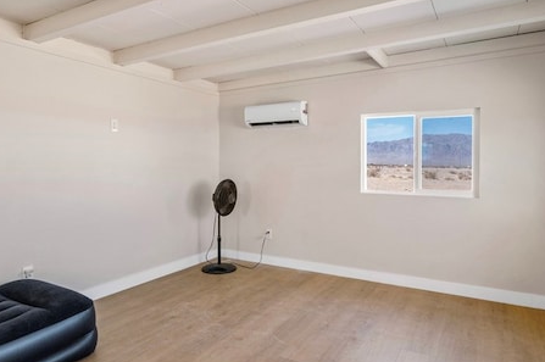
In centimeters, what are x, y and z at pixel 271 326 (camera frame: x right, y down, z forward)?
(-1, 118, 294)

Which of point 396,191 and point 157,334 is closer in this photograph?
point 157,334

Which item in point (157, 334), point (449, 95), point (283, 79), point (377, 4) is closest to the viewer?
point (377, 4)

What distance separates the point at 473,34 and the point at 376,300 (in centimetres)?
260

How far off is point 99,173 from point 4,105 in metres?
0.97

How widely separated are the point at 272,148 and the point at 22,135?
265cm

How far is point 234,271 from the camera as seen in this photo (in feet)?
14.5

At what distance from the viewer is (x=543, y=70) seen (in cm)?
308

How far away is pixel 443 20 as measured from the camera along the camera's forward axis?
272cm

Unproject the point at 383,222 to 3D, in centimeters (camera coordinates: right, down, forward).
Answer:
(123, 45, 391)

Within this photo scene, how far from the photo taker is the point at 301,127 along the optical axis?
4381 mm

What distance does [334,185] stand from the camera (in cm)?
420

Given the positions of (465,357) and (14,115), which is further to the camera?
(14,115)

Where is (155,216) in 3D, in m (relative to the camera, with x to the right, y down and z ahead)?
(-1.34, 0.40, 4.12)

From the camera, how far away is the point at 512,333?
2.74 meters

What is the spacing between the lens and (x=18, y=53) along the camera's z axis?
2910mm

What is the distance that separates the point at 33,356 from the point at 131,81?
2.69m

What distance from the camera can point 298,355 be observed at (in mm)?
2496

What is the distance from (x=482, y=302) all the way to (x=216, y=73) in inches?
141

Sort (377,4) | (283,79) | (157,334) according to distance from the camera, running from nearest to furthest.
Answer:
1. (377,4)
2. (157,334)
3. (283,79)

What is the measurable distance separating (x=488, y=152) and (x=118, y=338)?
3590 mm

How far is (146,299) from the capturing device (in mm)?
3523

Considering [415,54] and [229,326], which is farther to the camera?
[415,54]
